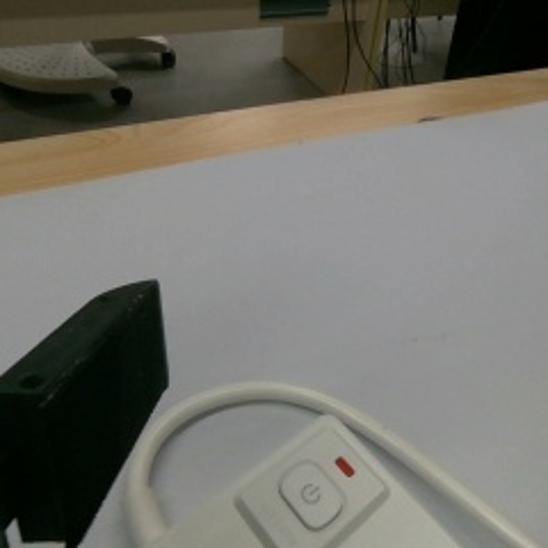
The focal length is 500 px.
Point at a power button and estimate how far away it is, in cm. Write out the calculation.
Location: (311, 496)
Edges: (291, 471), (332, 520)
Size in the image = √((332 - 291)² + (520 - 471)²) = 64 px
Actual size ≈ 1.8 cm
Distance from the camera = focal length × actual size / size in the image = 500 × 1.8 / 64 = 14.1 cm
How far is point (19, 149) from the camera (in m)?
0.33
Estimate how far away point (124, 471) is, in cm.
16.6
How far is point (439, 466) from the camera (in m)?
0.17
